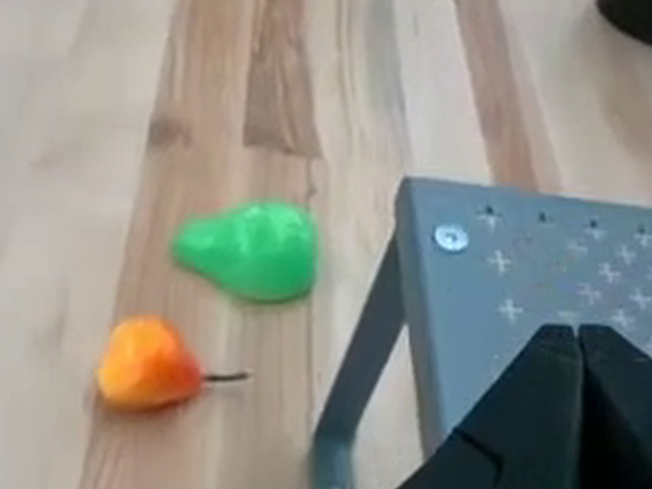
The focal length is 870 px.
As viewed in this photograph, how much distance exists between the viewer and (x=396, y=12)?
0.56 metres

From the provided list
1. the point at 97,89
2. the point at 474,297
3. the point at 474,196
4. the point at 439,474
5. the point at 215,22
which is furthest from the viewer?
the point at 215,22

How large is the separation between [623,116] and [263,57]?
0.752 ft

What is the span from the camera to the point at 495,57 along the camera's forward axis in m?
0.55

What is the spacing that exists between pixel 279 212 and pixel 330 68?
14.8 centimetres

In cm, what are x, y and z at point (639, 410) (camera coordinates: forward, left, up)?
(7.5, -2.8, -1.5)

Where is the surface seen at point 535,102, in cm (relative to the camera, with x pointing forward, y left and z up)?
(52.2, -13.0, 8.7)

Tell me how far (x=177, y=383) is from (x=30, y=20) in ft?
0.79

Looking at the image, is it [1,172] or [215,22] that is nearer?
[1,172]

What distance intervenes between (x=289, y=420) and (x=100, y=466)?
6.7 centimetres

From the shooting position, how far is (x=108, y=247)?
383 mm

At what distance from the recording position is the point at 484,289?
21.8 cm

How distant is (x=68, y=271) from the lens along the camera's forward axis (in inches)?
14.58

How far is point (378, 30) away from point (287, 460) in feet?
0.99

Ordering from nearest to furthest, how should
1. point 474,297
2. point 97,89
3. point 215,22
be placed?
1. point 474,297
2. point 97,89
3. point 215,22

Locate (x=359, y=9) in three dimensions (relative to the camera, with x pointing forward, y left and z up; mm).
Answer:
(552, -23, 149)

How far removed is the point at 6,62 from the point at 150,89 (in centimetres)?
6.6

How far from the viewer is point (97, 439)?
32.3cm

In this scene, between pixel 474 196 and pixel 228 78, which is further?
pixel 228 78

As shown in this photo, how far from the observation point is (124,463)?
12.55 inches

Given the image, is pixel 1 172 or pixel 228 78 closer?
pixel 1 172

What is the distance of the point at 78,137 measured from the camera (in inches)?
16.63

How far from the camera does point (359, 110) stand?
480 millimetres
